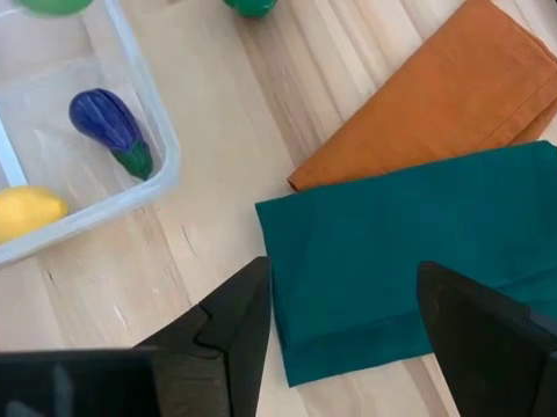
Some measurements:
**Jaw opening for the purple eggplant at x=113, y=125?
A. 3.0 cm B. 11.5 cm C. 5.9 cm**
A

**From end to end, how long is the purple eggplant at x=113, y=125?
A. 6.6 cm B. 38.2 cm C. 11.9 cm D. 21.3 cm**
A

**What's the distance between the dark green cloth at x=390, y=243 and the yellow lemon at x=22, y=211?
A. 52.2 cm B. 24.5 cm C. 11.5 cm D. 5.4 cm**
B

